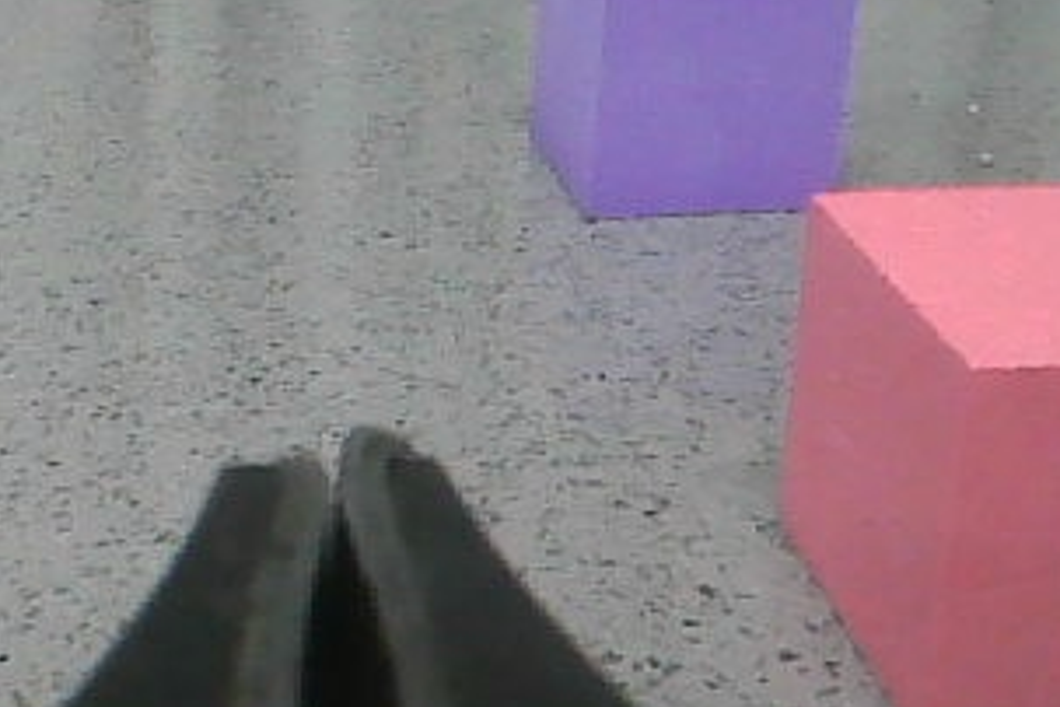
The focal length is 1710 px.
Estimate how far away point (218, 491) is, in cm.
11.2
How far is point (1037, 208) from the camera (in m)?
0.27
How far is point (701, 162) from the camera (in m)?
0.41
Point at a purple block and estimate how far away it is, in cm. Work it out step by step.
Location: (690, 50)
Edge pixels: (536, 64), (848, 64)
Span in the image = 848 - 536 = 312 px
Real span: about 7.8 cm
Distance from the camera = focal length * real span / span in the image = 1710 * 7.8 / 312 = 42.8 cm
